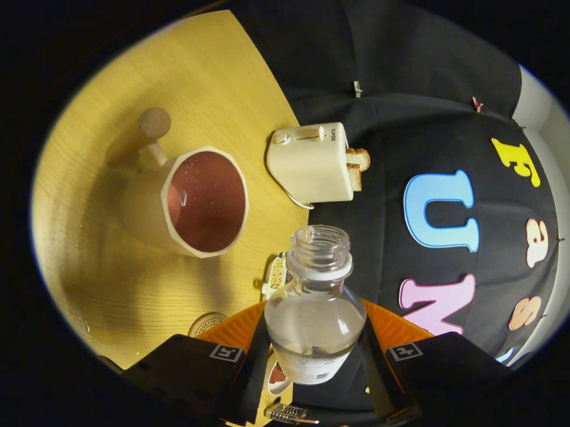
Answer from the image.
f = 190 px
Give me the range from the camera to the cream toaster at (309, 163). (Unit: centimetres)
Approx. 35.8 cm.
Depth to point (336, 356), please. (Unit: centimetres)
Approx. 8.5 cm.
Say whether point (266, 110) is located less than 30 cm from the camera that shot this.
No.
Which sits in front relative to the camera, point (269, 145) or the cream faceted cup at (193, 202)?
The cream faceted cup at (193, 202).
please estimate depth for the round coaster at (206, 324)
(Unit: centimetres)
Approx. 21.4 cm.
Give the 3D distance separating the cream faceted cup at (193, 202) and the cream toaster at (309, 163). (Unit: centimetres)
Approx. 25.0 cm.
